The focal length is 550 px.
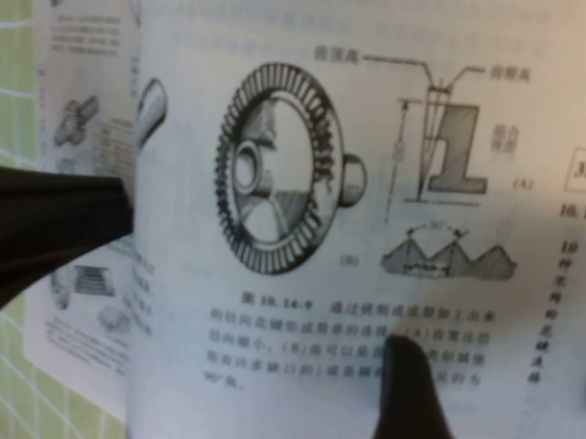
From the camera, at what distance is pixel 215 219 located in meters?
0.131

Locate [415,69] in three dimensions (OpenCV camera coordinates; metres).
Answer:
(0.024, -0.032, 0.109)

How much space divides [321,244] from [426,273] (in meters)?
0.023

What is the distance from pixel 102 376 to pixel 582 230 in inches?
8.88

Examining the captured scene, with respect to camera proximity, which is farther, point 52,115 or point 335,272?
point 52,115

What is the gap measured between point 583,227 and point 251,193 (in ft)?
0.227

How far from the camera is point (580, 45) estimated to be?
0.103 metres

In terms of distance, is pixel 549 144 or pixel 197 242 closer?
pixel 549 144

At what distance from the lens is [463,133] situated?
0.110 meters

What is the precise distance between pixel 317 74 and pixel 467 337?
64 millimetres

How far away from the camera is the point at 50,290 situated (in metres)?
0.292

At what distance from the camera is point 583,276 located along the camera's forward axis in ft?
0.376

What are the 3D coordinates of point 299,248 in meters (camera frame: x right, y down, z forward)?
(0.002, 0.004, 0.124)

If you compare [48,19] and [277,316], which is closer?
[277,316]

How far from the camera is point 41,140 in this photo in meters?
0.276

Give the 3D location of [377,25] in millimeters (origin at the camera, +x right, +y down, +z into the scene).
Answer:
(17, -41, 110)

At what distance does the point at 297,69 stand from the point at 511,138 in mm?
45

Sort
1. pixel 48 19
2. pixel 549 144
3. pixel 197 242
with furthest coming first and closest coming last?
pixel 48 19 > pixel 197 242 > pixel 549 144

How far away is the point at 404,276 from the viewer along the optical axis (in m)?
0.119

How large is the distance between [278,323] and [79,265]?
0.171m

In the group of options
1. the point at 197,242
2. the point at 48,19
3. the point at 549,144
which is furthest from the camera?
the point at 48,19

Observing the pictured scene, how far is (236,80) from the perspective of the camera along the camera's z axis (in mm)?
122

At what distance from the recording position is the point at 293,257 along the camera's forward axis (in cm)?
12.5
